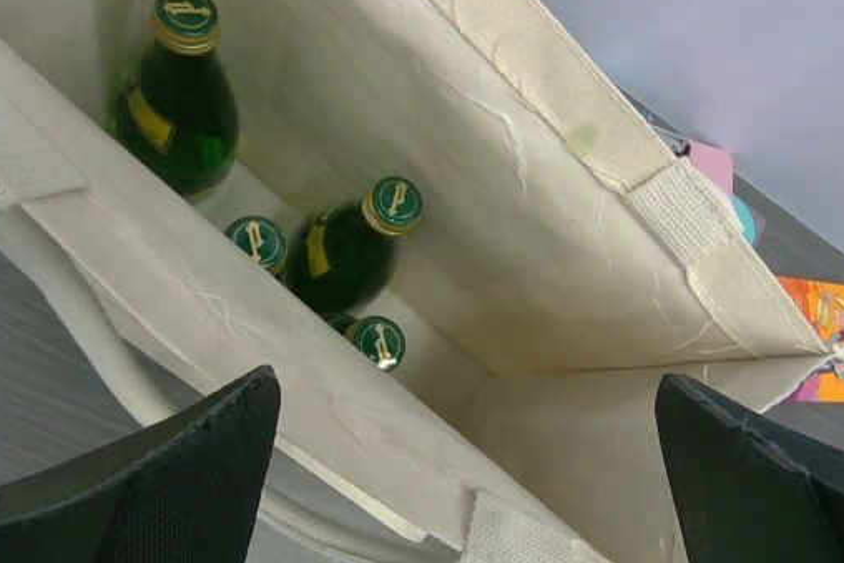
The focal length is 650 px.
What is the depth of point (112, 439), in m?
0.40
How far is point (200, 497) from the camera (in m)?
0.10
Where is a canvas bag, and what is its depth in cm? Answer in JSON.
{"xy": [577, 264], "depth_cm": 30.7}
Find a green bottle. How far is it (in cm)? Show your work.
Location: (175, 108)
Endpoints: (132, 69), (236, 110)
Span in the image = √((236 - 132)² + (110 - 69)²) = 112 px
Physical span ≈ 5.7 cm
Depth = focal length × physical span / span in the image = 650 × 5.7 / 112 = 33.1 cm
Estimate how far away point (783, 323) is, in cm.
25.9
